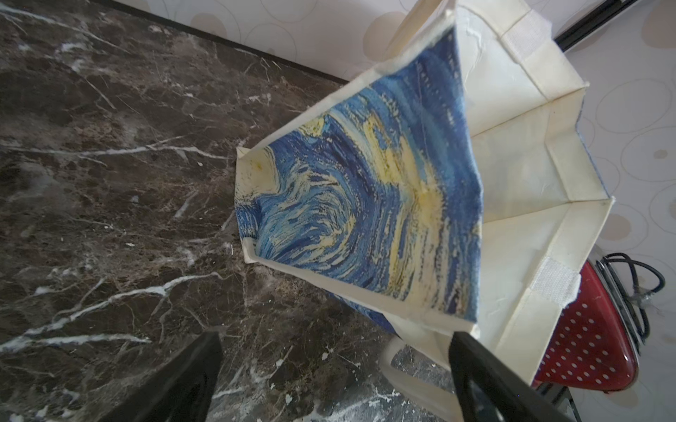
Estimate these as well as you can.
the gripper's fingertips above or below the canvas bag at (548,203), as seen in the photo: Below.
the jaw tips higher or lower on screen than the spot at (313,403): Higher.
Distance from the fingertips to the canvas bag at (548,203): 0.292 m.
